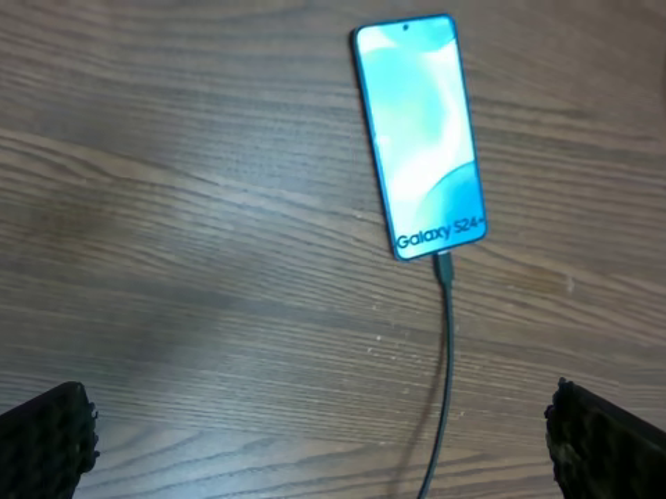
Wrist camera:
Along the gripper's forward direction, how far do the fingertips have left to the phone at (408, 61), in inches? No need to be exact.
About 10 in

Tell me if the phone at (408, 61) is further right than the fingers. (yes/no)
Yes

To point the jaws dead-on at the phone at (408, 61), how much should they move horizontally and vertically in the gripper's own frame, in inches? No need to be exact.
Right: 3 in / up: 2 in

